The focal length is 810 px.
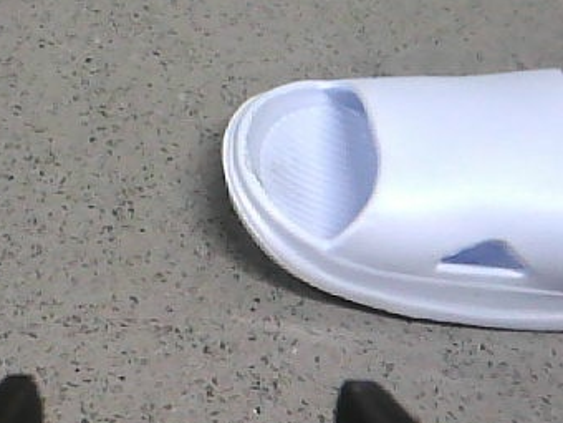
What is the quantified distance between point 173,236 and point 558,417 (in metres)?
0.145

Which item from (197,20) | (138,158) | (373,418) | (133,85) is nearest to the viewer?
(373,418)

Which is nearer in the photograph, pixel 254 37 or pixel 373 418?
pixel 373 418

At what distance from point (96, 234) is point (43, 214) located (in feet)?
0.064

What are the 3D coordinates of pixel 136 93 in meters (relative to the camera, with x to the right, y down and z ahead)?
(-0.058, -0.047, 0.321)

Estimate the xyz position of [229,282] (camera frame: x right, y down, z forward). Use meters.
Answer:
(-0.018, 0.025, 0.282)

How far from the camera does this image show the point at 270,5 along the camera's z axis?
0.383 metres

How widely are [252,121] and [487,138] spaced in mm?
80

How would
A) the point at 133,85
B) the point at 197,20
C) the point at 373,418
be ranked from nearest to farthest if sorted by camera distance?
the point at 373,418
the point at 133,85
the point at 197,20

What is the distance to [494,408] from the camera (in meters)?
0.286

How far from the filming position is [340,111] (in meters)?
0.321

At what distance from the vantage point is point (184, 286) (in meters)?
0.275

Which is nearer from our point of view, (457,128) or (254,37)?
(457,128)

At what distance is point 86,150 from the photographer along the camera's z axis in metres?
0.296

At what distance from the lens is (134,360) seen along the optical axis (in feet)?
0.827

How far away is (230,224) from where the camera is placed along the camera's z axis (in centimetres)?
29.8

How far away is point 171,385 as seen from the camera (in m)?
0.251

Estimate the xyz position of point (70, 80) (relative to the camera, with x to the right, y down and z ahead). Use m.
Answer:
(-0.083, -0.052, 0.314)

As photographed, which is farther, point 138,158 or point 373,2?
point 373,2

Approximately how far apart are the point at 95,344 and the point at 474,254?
12.8 centimetres

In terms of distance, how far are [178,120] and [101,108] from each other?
30mm

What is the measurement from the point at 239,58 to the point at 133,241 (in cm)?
11.2

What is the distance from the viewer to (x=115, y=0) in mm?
351
